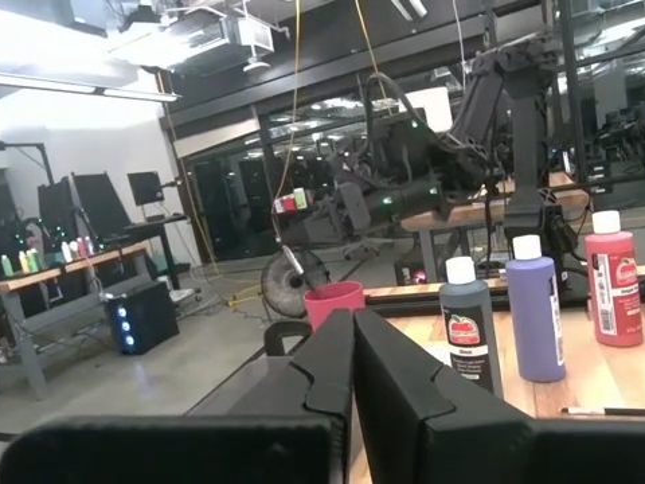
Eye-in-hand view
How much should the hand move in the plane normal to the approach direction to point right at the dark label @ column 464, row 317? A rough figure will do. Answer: right by 13 cm, then down by 16 cm
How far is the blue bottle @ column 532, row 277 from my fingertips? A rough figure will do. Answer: 43 cm
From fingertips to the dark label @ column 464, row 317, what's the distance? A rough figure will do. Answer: 36 cm
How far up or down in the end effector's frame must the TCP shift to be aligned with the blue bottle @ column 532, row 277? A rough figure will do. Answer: down by 14 cm
